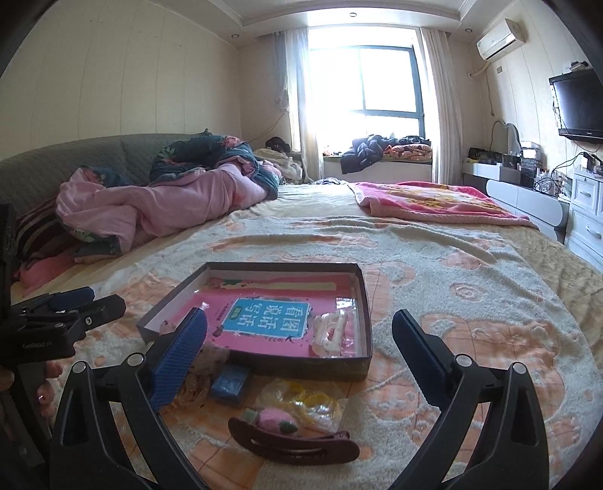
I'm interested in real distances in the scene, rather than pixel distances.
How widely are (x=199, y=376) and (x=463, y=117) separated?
3335mm

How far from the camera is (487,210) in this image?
2.398ft

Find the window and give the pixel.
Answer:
(390,80)

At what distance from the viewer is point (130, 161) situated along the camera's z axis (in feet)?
3.799

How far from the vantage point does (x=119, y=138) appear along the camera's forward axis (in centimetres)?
110.0

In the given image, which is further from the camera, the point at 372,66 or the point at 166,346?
the point at 372,66

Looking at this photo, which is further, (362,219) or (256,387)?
(362,219)

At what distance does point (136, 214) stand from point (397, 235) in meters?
0.900

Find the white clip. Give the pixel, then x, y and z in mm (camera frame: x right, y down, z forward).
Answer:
(331, 331), at (38, 97, 252)

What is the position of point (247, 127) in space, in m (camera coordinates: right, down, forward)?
(-0.705, -1.641, 2.812)

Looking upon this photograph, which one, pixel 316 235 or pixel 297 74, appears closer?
pixel 316 235

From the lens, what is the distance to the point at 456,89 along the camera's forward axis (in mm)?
1836

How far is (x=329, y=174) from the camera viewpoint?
2.804 m

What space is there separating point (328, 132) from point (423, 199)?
238.9cm

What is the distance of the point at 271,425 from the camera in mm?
140

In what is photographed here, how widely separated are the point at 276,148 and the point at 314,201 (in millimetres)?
1830

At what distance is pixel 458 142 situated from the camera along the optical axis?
6.952ft

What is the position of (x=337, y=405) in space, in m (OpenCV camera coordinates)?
(0.036, 0.149, 0.179)

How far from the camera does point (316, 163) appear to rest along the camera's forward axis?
8.634 feet
